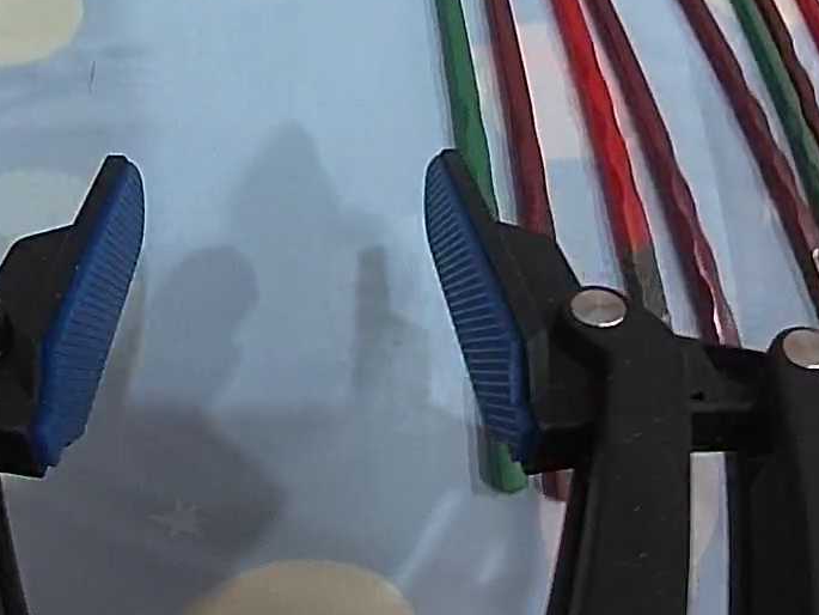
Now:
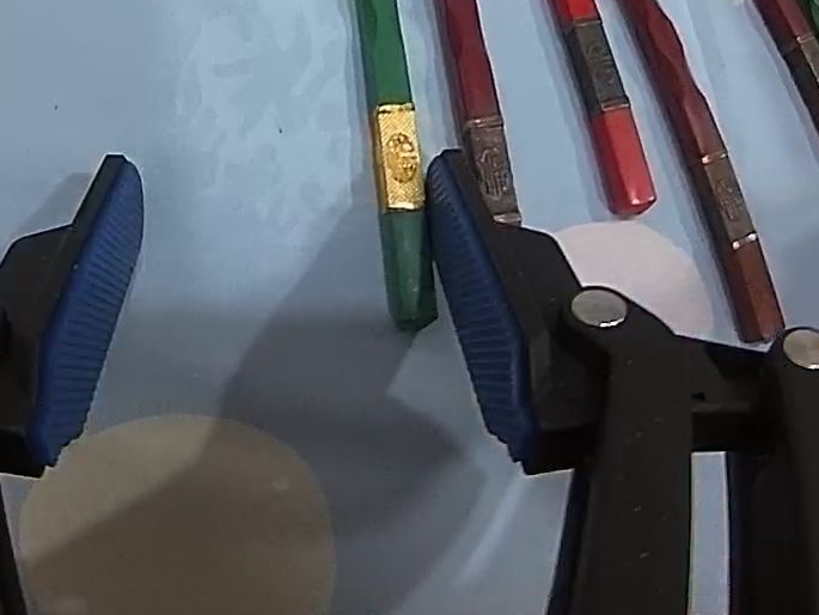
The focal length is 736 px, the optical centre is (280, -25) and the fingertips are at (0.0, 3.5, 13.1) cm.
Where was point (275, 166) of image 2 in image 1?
[389, 374]
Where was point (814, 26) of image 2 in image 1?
out of view
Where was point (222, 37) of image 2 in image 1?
[346, 263]
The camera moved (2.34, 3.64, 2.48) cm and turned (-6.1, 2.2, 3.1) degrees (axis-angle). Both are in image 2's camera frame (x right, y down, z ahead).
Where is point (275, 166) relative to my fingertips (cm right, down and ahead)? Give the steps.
In image 1: (389, 374)
Lens distortion: too large to triangulate
Depth by eye ≈ 12.8 cm
Right of the camera = (x - centre x) × depth / focal length = (275 - 280) × 12.8 / 736 = -0.1 cm
Down from the camera = (y - centre y) × depth / focal length = (166 - (-25)) × 12.8 / 736 = 3.3 cm
Offset = (right, down, depth) - fingertips = (-0.1, 3.3, 12.8) - (0.0, 3.5, 13.1) = (-0.1, -0.2, -0.3) cm
If I closed now, would that point be between the fingertips? yes
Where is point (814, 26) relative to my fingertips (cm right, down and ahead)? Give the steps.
In image 1: out of view, so can't triangulate
Depth by eye ≈ 14.1 cm
Right of the camera ≈ 12.7 cm
Down from the camera ≈ 1.2 cm
Offset = (right, down, depth) - fingertips = (12.7, 1.2, 14.1) - (0.0, 3.5, 13.1) = (12.7, -2.3, 1.0) cm
If I closed now, would that point be between the fingertips? no
